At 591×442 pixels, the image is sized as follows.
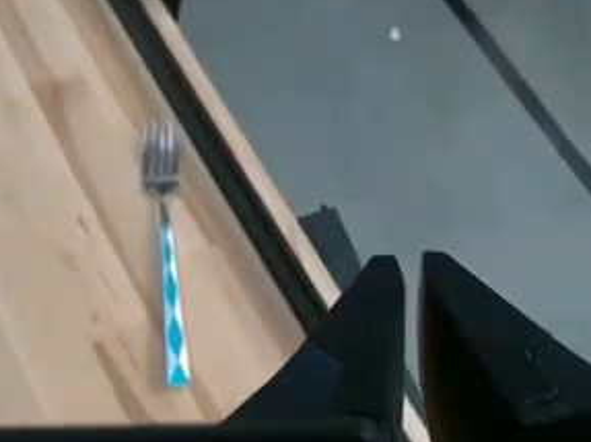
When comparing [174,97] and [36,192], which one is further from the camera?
[174,97]

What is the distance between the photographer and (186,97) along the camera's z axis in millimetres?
573

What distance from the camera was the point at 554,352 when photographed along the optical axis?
7.0 centimetres

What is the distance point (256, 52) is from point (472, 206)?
0.69 m

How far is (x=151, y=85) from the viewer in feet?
1.90

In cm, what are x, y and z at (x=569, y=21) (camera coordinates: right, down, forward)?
(91.4, -66.5, 212.1)

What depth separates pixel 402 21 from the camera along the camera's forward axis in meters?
1.91

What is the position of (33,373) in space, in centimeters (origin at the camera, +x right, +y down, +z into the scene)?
(-17.3, 10.0, 46.5)

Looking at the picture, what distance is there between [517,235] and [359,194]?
44.0 cm

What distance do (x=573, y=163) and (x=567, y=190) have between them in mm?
103

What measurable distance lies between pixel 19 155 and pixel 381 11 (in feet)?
5.11

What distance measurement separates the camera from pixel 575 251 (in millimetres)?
1736

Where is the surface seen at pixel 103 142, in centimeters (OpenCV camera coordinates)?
(-15.3, -6.4, 54.6)

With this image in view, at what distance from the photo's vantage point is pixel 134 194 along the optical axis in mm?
536

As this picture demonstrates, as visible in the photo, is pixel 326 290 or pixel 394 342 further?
pixel 326 290

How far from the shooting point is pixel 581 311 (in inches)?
65.60

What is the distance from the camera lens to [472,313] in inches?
3.16

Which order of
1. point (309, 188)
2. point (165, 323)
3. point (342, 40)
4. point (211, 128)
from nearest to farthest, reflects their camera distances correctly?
point (165, 323) < point (211, 128) < point (309, 188) < point (342, 40)

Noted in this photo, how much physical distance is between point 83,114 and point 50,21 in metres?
0.10

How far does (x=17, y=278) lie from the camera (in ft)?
1.60

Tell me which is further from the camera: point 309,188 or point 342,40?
point 342,40

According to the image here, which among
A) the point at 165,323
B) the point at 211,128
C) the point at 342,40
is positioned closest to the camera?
the point at 165,323

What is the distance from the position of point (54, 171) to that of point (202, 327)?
16.6 centimetres
